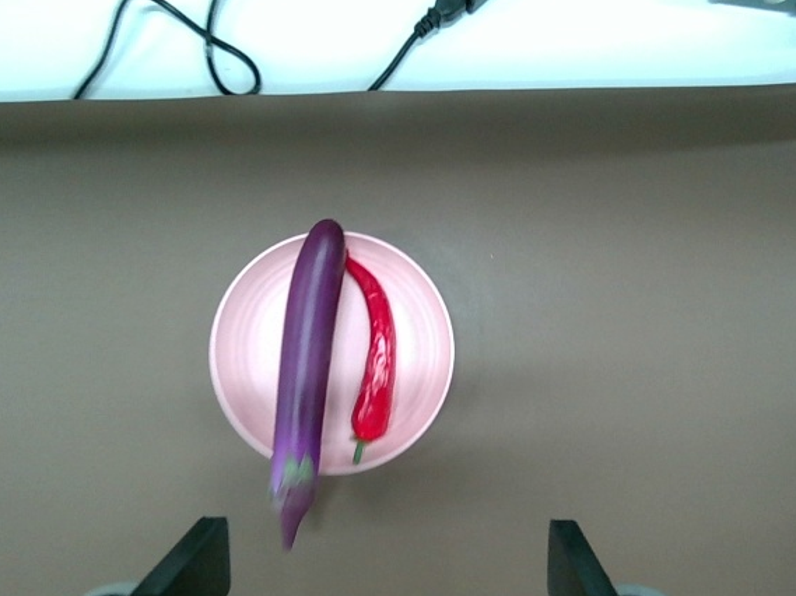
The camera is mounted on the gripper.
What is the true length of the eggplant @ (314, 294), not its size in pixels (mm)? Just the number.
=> 249
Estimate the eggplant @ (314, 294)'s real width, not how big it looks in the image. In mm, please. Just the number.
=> 36
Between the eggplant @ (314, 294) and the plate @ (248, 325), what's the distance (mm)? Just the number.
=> 81
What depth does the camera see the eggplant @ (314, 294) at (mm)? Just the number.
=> 410
